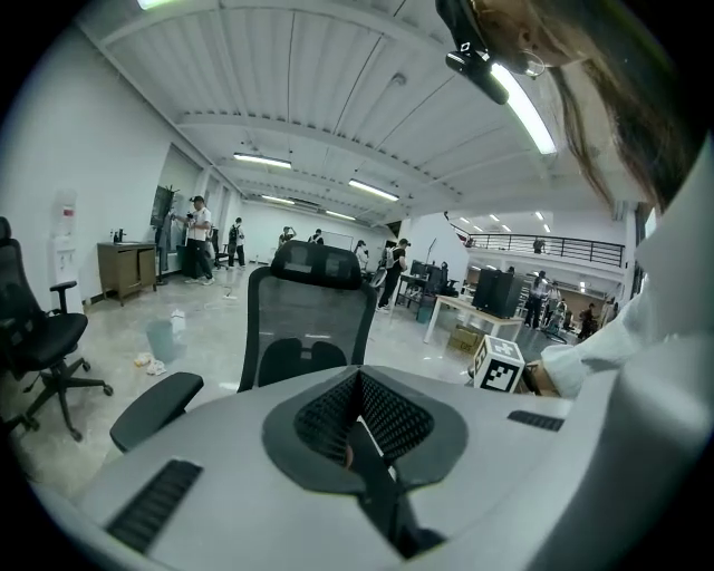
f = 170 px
- Give the depth of the desk at 463,307 relative to the camera. Answer in a sentence.
- From where the picture was taken, the desk at 463,307 is about 1.94 m away.
- Give the depth of the spot at pixel 325,180 relative to the camera. Answer in a sentence.
- From where the picture was taken, the spot at pixel 325,180 is about 4.05 m away.
- Give the depth of the spot at pixel 225,225 relative to the camera. Answer in a sentence.
- From where the picture was taken, the spot at pixel 225,225 is about 4.44 m away.
